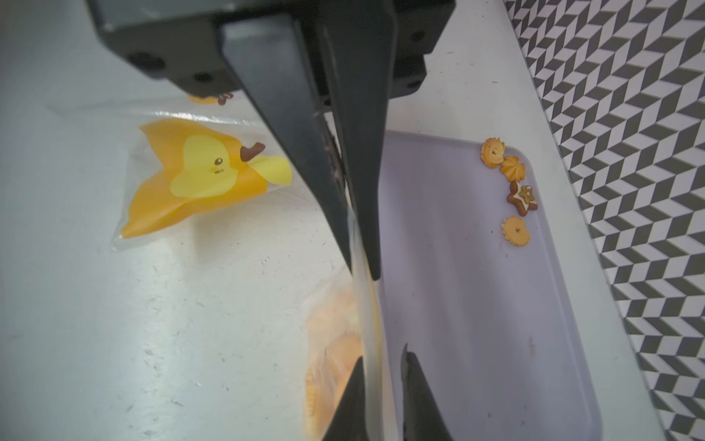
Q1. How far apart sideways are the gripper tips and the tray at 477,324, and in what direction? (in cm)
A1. The left-right offset of the tray at 477,324 with respect to the end effector is 14.2cm right.

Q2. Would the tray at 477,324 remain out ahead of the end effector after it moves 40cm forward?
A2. No

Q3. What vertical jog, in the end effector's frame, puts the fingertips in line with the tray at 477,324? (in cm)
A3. The gripper's vertical error to the tray at 477,324, expressed in its own frame, is 15.4cm down.

